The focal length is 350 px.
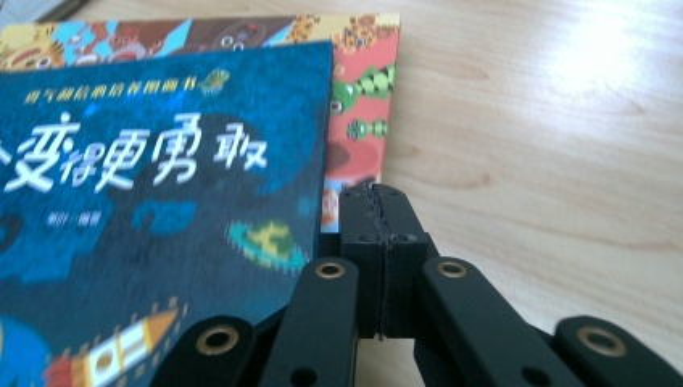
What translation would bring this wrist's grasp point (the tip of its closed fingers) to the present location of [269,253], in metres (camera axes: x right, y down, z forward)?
(-0.032, 0.013, 0.000)

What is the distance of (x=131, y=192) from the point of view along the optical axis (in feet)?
0.44

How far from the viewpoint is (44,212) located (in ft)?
0.44

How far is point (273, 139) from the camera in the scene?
0.447 ft

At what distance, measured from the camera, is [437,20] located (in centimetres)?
20.4

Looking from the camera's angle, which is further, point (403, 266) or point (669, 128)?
point (669, 128)

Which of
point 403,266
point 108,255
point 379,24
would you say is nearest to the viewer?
point 403,266

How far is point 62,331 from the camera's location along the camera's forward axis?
10.9cm

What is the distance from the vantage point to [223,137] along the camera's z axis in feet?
0.46

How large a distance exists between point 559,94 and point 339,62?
106 mm

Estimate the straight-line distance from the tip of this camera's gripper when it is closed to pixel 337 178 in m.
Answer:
0.03

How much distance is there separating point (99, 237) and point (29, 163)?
5.9cm

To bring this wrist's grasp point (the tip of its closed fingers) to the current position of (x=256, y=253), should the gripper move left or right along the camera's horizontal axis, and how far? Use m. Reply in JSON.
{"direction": "left", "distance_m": 0.036}

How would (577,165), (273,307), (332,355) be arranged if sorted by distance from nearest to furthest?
(332,355) < (273,307) < (577,165)

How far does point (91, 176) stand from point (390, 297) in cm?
13.1

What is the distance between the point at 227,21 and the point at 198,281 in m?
0.15

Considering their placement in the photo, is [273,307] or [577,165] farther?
[577,165]

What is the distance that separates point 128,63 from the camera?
17.4cm

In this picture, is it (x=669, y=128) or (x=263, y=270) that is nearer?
(x=263, y=270)

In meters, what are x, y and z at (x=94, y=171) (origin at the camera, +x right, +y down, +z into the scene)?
(-0.100, -0.009, 0.141)

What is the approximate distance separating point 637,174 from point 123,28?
0.27m

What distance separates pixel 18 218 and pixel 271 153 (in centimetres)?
10.1

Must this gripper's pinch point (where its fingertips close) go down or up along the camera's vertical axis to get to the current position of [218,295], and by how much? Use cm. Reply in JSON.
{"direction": "down", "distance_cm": 2.5}

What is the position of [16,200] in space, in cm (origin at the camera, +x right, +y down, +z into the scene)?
(-12.9, 0.3, 13.9)

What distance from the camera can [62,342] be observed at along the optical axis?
4.22 inches

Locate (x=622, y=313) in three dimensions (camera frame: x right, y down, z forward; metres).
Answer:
(0.094, 0.040, 0.116)

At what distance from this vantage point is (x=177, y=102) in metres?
0.15
